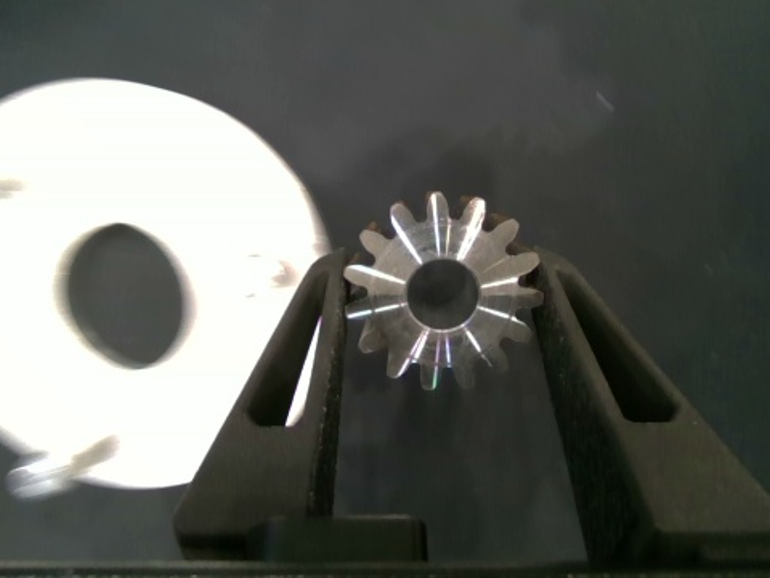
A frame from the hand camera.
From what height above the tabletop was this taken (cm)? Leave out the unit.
17.2
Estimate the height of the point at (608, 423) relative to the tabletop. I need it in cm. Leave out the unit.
9.9
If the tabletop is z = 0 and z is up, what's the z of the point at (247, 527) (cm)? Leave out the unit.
11.6
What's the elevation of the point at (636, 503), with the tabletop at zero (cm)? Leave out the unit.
10.9
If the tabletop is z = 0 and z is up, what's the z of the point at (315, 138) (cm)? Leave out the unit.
0.0
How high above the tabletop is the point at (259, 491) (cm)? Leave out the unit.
11.2
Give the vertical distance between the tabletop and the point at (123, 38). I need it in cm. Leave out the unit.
0.0
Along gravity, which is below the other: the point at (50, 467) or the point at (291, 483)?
point at (50, 467)
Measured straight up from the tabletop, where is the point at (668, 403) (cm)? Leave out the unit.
9.5
